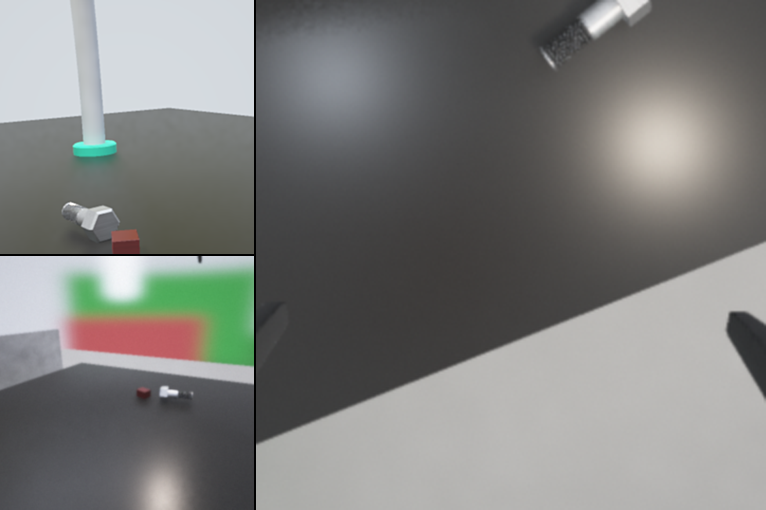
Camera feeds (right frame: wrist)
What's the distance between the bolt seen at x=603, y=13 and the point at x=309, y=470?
190.7 centimetres
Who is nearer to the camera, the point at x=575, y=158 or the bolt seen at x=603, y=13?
the bolt seen at x=603, y=13
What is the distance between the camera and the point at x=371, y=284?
48.1 centimetres
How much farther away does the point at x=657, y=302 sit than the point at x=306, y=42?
117.6 centimetres
